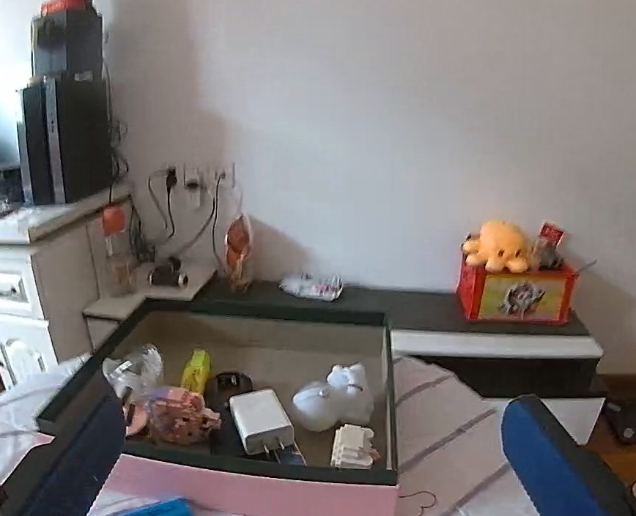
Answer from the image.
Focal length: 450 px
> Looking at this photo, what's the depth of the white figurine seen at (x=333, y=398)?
About 35.4 cm
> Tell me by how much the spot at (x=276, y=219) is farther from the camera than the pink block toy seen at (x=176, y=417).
About 107.8 cm
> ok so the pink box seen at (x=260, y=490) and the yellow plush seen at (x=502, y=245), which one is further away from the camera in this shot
The yellow plush
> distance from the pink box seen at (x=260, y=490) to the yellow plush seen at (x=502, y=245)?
About 104.6 cm
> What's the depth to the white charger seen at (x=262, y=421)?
About 32.9 cm
